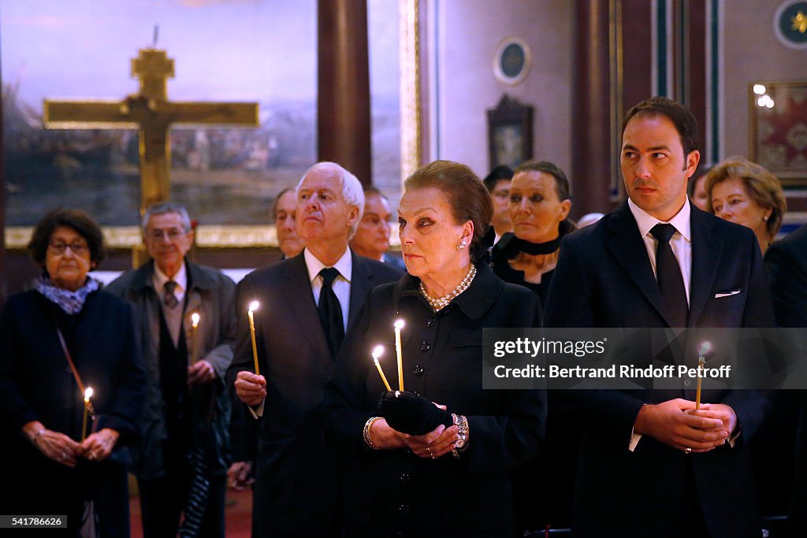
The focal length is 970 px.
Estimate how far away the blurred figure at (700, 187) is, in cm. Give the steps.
Endpoints: (707, 164), (703, 210)
Real span ≈ 26.4 cm
Apparent span = √((707 - 703)² + (210 - 164)²) = 46 px
Distance = focal length · real span / apparent span = 970 · 26.4 / 46 = 556.7 cm
